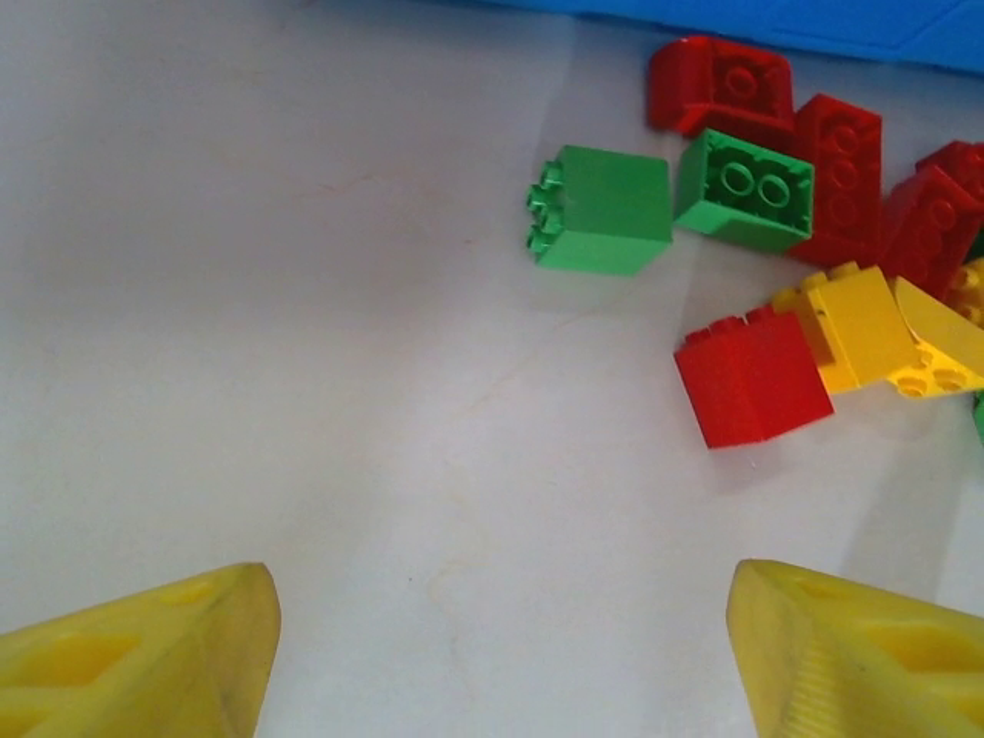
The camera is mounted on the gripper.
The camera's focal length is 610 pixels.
Determine whether the red brick located at [752, 374] must move left or right to become horizontally centred in the image.
Left.
Relative to the gripper, is the green brick located at [603, 209] on the right or the left in this photo?
Right.
In the image, is the red brick located at [752, 374] down or up with respect to the green brick located at [603, 209]?
Down.
If the gripper travels 7.1 in the way it's pointing, do its fingertips stop short of the point level with the green brick located at [603, 209]?
Nope.
